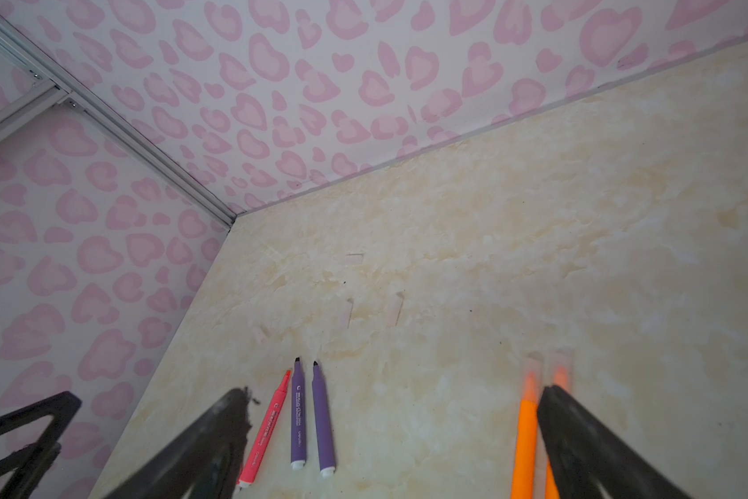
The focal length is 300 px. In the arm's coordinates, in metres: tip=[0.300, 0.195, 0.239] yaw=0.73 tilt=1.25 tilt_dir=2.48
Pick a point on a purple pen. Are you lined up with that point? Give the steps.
Purple pen: pixel (298, 392)
Spot straight below the gripper: (519, 474)
Error right in the picture ≈ -0.249 m
Error up in the picture ≈ 0.090 m
Picture right, in the arm's axes = (cos(yaw), sin(yaw)) = (cos(0.73), sin(0.73)) = (0.745, 0.667)
Picture up, in the arm's axes = (-sin(yaw), cos(yaw)) = (-0.667, 0.745)
Move = error right × picture right + error up × picture up = -0.249 × (0.745, 0.667) + 0.090 × (-0.667, 0.745) = (-0.246, -0.099) m
Goal = tip + move = (0.300, 0.195) + (-0.246, -0.099) = (0.054, 0.096) m
Distance to move = √((-0.246)² + (-0.099)²) = 0.265 m
Lined up (within 0.02 m)? 0.265 ≥ 0.02, so no
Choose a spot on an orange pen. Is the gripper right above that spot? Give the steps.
Orange pen: pixel (525, 442)
Spot straight below the gripper: (519, 474)
Error right in the picture ≈ 0.010 m
Error up in the picture ≈ 0.019 m
Picture right, in the arm's axes = (cos(yaw), sin(yaw)) = (cos(0.73), sin(0.73)) = (0.745, 0.667)
Picture up, in the arm's axes = (-sin(yaw), cos(yaw)) = (-0.667, 0.745)
Move = error right × picture right + error up × picture up = 0.010 × (0.745, 0.667) + 0.019 × (-0.667, 0.745) = (-0.005, 0.021) m
Goal = tip + move = (0.300, 0.195) + (-0.005, 0.021) = (0.295, 0.216) m
Distance to move = √((-0.005)² + 0.021²) = 0.022 m
Lined up (within 0.02 m)? 0.022 ≥ 0.02, so no
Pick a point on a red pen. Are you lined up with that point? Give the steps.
Red pen: pixel (254, 461)
Spot straight below the gripper: (519, 474)
Error right in the picture ≈ -0.301 m
Error up in the picture ≈ 0.027 m
Picture right, in the arm's axes = (cos(yaw), sin(yaw)) = (cos(0.73), sin(0.73)) = (0.745, 0.667)
Picture up, in the arm's axes = (-sin(yaw), cos(yaw)) = (-0.667, 0.745)
Move = error right × picture right + error up × picture up = -0.301 × (0.745, 0.667) + 0.027 × (-0.667, 0.745) = (-0.242, -0.181) m
Goal = tip + move = (0.300, 0.195) + (-0.242, -0.181) = (0.058, 0.014) m
Distance to move = √((-0.242)² + (-0.181)²) = 0.302 m
Lined up (within 0.02 m)? 0.302 ≥ 0.02, so no
